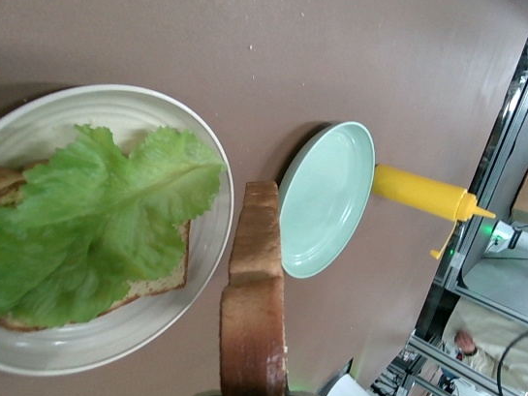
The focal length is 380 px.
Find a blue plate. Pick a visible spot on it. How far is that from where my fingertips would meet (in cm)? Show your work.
Where the fingertips would meet: pixel (260, 375), depth ~ 16.4 cm
Blue plate: pixel (325, 188), depth ~ 49.0 cm
Ahead = object depth - fingertip depth = 49.0 - 16.4 = 32.6 cm
Right of the fingertips ~ 6.3 cm
Down from the fingertips ~ -12.1 cm
Straight-line distance = sqrt(ahead**2 + right**2 + down**2) = sqrt(32.6**2 + 6.3**2 + (-12.1)**2) = 35.3 cm
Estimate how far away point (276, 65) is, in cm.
34.5
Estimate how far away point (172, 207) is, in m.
0.261
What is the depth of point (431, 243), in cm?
116.6
